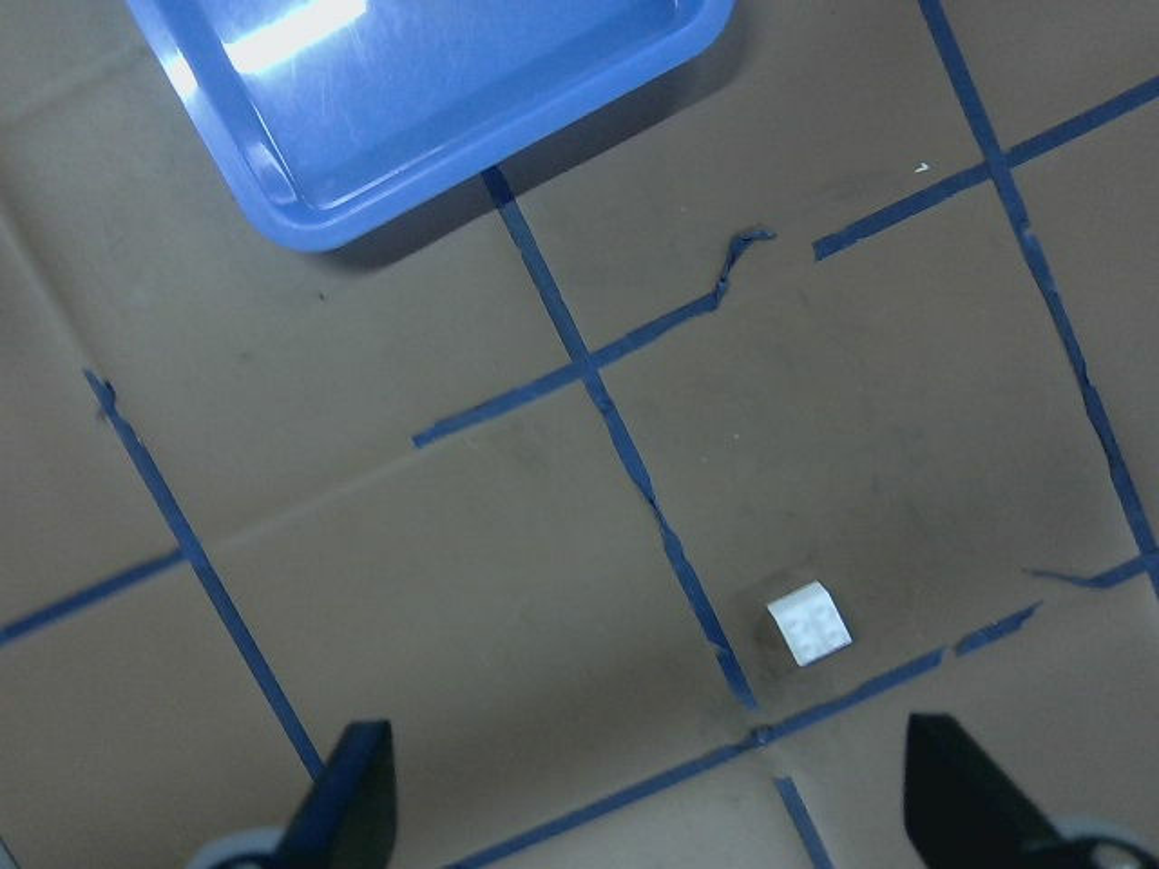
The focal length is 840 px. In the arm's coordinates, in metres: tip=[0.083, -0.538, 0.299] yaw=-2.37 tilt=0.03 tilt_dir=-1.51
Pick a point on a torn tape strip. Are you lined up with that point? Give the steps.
Torn tape strip: at (194, 553)
Where the gripper would land: (595, 492)
Gap right in the image ≈ -0.223 m
Gap up in the image ≈ -0.027 m
Image right, in the arm's axes = (cos(yaw), sin(yaw)) = (cos(-2.37), sin(-2.37)) = (-0.717, -0.697)
Image up, in the arm's axes = (-sin(yaw), cos(yaw)) = (0.697, -0.717)
Move = gap right · image right + gap up · image up = -0.223 · (-0.717, -0.697) + (-0.027) · (0.697, -0.717) = (0.141, 0.175) m
Target = tip + move = (0.083, -0.538) + (0.141, 0.175) = (0.224, -0.363) m
Length of the move = √(0.141² + 0.175²) = 0.225 m
Lined up (within 0.02 m)? 0.225 ≥ 0.02, so no
